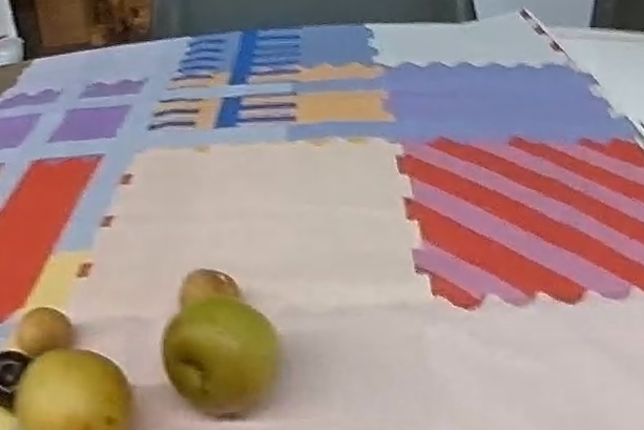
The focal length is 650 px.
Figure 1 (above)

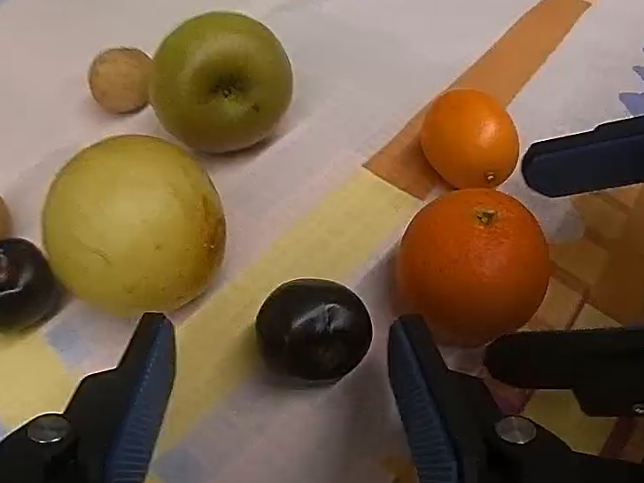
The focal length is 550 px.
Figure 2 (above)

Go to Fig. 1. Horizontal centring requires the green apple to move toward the right.
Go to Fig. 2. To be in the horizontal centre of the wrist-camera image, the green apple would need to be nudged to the right.
